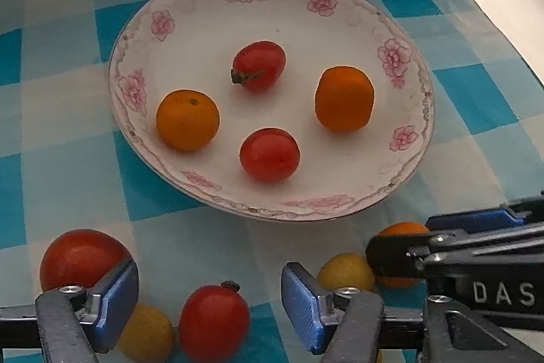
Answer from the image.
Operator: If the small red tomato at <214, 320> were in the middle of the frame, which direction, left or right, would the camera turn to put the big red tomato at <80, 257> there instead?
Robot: Left.
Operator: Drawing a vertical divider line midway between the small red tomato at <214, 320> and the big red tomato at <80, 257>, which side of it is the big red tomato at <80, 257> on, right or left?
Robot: Left.
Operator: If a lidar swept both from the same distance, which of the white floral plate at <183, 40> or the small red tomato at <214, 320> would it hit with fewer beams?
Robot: The small red tomato.
